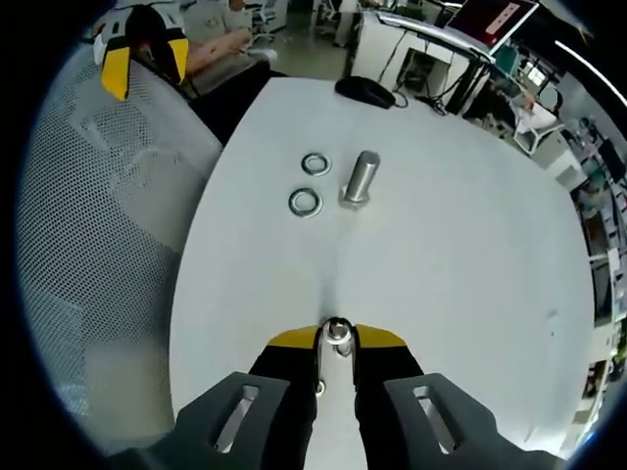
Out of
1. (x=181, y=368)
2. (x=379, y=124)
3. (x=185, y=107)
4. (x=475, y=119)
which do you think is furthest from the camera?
(x=475, y=119)

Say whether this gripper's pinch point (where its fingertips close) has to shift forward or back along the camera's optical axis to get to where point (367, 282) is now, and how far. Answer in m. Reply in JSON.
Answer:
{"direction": "forward", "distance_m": 0.065}

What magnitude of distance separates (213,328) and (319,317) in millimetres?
102

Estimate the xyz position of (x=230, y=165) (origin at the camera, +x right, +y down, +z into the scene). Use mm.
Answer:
(-122, -88, 229)

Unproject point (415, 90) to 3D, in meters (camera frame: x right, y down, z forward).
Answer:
(1.002, -1.670, 1.794)

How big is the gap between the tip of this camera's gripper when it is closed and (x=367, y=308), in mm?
62

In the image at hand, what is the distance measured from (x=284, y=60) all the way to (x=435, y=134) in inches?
107.29

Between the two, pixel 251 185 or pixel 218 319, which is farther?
pixel 251 185

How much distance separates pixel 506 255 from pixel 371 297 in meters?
0.232

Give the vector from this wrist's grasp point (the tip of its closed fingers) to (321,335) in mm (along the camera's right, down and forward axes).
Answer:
(-15, -5, -31)

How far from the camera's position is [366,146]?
0.264m

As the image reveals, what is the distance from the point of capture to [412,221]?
22.5cm

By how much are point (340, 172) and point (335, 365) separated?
0.207 meters

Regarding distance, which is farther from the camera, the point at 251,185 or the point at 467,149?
the point at 467,149

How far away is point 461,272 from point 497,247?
3.75 inches

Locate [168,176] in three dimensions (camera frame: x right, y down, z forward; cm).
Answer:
(-19.5, -7.2, 18.9)

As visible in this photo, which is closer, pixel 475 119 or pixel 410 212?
pixel 410 212

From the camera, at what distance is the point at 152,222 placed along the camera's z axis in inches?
7.03

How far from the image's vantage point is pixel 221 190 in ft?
0.703

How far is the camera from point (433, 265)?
0.206 m

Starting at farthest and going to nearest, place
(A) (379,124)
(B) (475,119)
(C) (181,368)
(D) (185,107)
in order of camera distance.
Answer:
(B) (475,119) > (A) (379,124) > (D) (185,107) > (C) (181,368)

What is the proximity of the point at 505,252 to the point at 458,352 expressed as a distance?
17.1cm

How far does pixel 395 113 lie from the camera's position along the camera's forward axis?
0.312 metres

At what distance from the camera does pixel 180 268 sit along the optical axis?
0.175m

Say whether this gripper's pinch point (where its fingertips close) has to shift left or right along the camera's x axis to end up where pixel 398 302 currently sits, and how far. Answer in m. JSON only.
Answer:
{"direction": "right", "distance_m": 0.057}

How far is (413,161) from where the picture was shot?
0.265 meters

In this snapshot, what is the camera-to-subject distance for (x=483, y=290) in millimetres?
202
